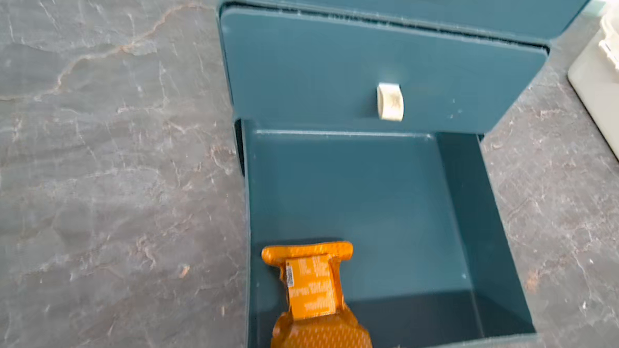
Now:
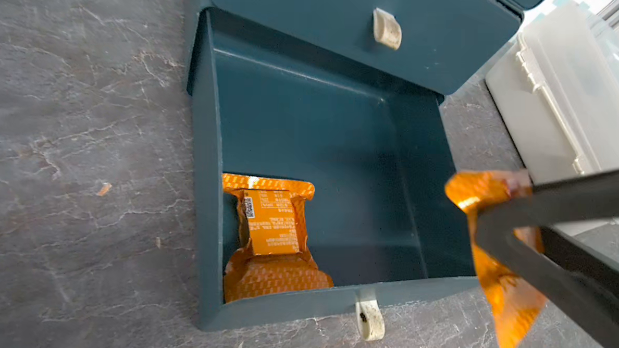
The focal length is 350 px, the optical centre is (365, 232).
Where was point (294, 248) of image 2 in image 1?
[331, 309]
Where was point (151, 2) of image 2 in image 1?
[219, 102]
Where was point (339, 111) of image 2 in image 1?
[384, 159]
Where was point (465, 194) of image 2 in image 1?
moved
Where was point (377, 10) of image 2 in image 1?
[380, 86]
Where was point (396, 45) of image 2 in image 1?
[399, 117]
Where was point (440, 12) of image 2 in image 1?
[446, 71]
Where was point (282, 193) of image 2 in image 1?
[320, 258]
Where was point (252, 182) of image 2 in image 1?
[293, 251]
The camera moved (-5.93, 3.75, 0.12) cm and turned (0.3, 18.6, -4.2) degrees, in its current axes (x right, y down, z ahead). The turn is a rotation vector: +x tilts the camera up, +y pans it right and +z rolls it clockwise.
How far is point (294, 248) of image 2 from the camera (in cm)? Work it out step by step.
In image 1: (331, 309)
Lens distortion: small
Without the rotation = (331, 309) rotated by (-0.3, -18.6, 4.2) degrees = (202, 311)
Disparity in x = 202 − 294 = -92 px
Pixels from centre = 202 − 365 = -163 px
Depth = (focal length × move right − pixels from centre × move ahead) ÷ disparity = (350 × (-5.93) − (-163) × 0.12) ÷ (-92) = (-2075.5 − (-19.56)) ÷ (-92) = -2055.94 ÷ (-92) = 22.3 cm
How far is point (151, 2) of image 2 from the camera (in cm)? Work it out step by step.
In image 1: (219, 102)
Lens distortion: small, but non-square pixels can throw off triangulation
Estimated depth ≈ 25.8 cm
